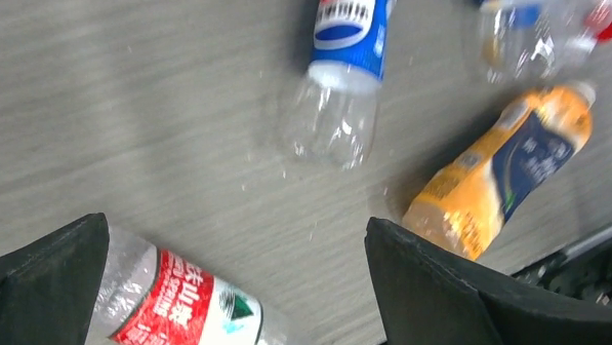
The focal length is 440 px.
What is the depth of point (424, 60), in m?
0.38
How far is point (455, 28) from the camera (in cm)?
38.8
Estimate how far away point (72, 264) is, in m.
0.12
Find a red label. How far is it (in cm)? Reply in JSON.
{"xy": [160, 333], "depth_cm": 26.5}
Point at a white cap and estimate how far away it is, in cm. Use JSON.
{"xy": [585, 86], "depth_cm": 39.2}
